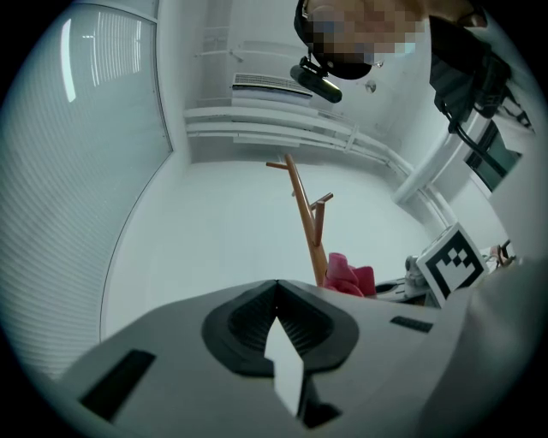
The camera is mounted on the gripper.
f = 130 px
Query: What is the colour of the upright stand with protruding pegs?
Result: The upright stand is brown.
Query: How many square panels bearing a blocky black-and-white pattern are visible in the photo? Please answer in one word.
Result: One
Query: Does the camera see point 321,168 at a greater distance than the cloth at 348,276? Answer yes or no.
Result: yes
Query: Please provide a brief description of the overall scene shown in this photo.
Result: The photo shows a room with pale walls and pipes running near the ceiling, seen through a wide-angle lens. An upright stand with pegs is near the middle, and a person whose face is obscured by pixelation appears at the top. Part of a gripper is visible at the bottom.
Query: Report the depth value at point 340,232. Round it.
Result: About 90 centimeters from the camera.
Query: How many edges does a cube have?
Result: Twelve edges
Query: Compare the depth of point 276,330 and point 362,114; which is closer to the camera?
Result: I'd say point 276,330.
